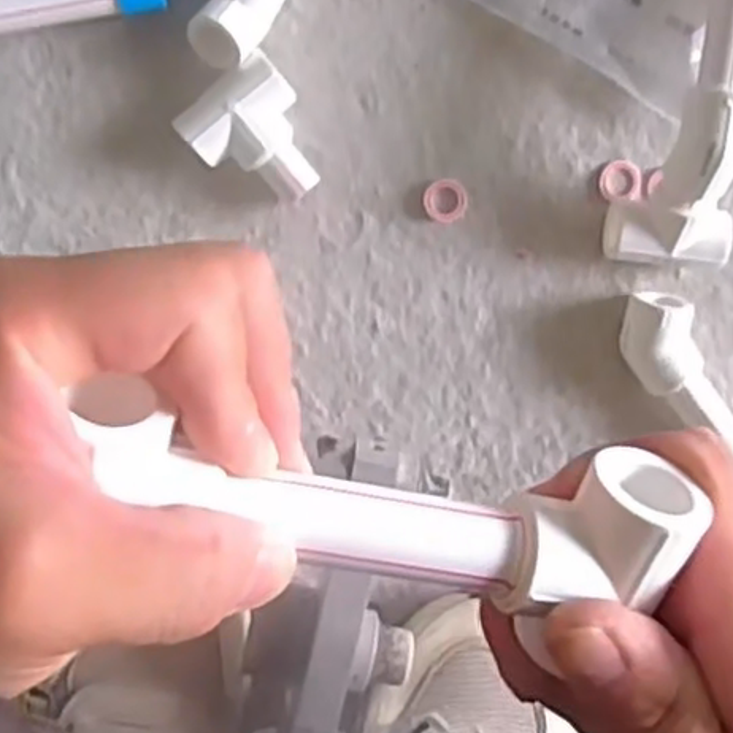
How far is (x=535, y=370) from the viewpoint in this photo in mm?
513

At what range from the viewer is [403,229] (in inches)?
19.47

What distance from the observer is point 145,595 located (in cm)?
18.9

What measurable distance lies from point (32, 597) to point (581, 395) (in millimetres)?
377

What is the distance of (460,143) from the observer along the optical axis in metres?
0.49

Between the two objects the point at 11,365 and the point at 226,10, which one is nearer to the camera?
the point at 11,365

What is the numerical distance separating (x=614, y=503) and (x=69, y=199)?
1.117ft

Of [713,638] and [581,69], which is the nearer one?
[713,638]

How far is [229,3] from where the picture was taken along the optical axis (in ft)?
1.44

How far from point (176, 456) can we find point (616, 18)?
0.36 metres

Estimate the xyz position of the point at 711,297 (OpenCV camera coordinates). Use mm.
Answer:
(173, -35, 510)

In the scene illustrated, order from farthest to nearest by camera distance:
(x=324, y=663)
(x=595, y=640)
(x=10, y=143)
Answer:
(x=10, y=143) > (x=324, y=663) > (x=595, y=640)

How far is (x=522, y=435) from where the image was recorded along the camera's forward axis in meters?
0.52

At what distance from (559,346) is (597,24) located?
0.16 metres

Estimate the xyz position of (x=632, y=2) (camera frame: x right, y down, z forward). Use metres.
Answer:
(0.128, -0.176, 0.479)

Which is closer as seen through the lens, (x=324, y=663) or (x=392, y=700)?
(x=324, y=663)

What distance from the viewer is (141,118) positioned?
1.570ft

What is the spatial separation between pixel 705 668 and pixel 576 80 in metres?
0.32

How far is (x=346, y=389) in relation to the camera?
0.51 m

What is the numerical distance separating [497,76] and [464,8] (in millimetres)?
36

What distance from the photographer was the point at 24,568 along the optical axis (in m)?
0.18

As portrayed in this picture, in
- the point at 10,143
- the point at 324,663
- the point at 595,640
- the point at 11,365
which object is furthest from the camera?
the point at 10,143

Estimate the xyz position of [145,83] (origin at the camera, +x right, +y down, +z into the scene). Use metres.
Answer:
(-0.107, -0.136, 0.475)
